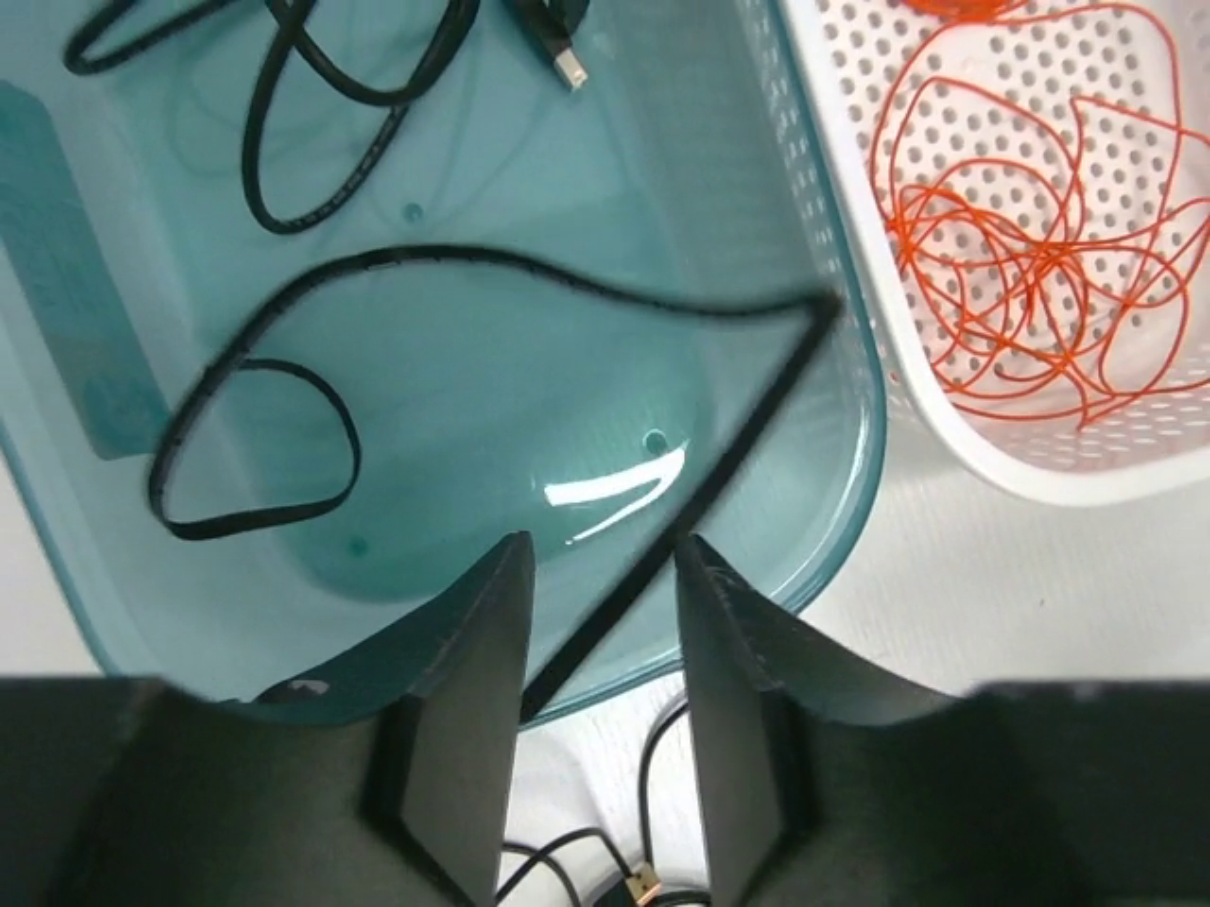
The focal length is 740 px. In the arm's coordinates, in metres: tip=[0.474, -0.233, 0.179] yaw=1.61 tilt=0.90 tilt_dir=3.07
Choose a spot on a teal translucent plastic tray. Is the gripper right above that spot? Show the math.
Teal translucent plastic tray: pixel (518, 405)
Spot straight below the gripper: (551, 510)
Error right in the image ≈ -0.013 m
Error up in the image ≈ 0.044 m
Image right, in the arm's axes = (cos(yaw), sin(yaw)) = (cos(1.61), sin(1.61)) = (-0.039, 0.999)
Image up, in the arm's axes = (-sin(yaw), cos(yaw)) = (-0.999, -0.039)
Move = error right · image right + error up · image up = -0.013 · (-0.039, 0.999) + 0.044 · (-0.999, -0.039) = (-0.043, -0.015) m
New position = tip + move = (0.474, -0.233) + (-0.043, -0.015) = (0.431, -0.248) m
Length of the move = √((-0.043)² + (-0.015)²) = 0.046 m
Lined up (within 0.02 m)? 0.046 ≥ 0.02, so no
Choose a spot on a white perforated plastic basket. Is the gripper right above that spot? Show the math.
White perforated plastic basket: pixel (1148, 448)
Spot straight below the gripper: (551, 510)
Error right in the image ≈ 0.210 m
Error up in the image ≈ 0.025 m
Image right, in the arm's axes = (cos(yaw), sin(yaw)) = (cos(1.61), sin(1.61)) = (-0.039, 0.999)
Image up, in the arm's axes = (-sin(yaw), cos(yaw)) = (-0.999, -0.039)
Move = error right · image right + error up · image up = 0.210 · (-0.039, 0.999) + 0.025 · (-0.999, -0.039) = (-0.033, 0.209) m
New position = tip + move = (0.474, -0.233) + (-0.033, 0.209) = (0.441, -0.024) m
Length of the move = √((-0.033)² + 0.209²) = 0.212 m
Lined up (within 0.02 m)? 0.212 ≥ 0.02, so no
